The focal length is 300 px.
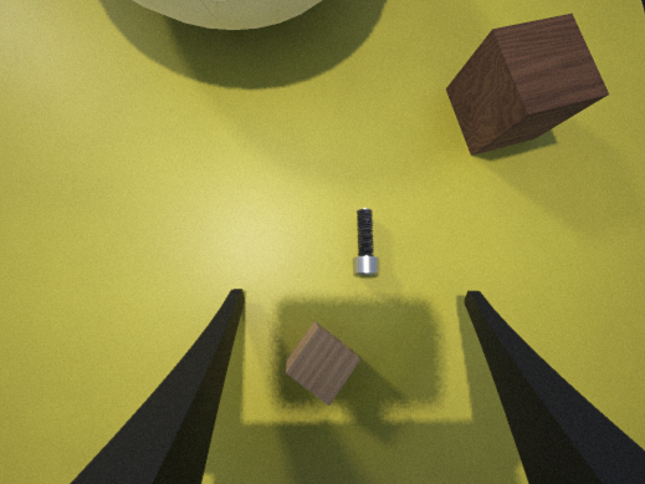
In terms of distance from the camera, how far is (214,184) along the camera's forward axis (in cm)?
14.6

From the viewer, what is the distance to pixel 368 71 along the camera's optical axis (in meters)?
0.162

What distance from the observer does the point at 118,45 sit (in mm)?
151

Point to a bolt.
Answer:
[365,245]

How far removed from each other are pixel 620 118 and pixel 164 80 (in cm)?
25.5

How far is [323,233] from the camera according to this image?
0.485 feet

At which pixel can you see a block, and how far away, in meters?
[321, 363], 0.119 meters

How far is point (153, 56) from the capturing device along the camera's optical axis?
152mm

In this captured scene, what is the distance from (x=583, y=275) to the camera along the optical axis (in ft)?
0.517

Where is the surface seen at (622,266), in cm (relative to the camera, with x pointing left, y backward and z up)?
(-15.9, -16.0, -1.3)

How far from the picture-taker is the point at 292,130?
15.3 centimetres

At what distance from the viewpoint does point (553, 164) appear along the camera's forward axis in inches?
6.49

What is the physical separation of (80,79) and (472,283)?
0.219m

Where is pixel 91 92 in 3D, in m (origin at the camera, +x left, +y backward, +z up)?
(0.113, -0.146, 0.073)
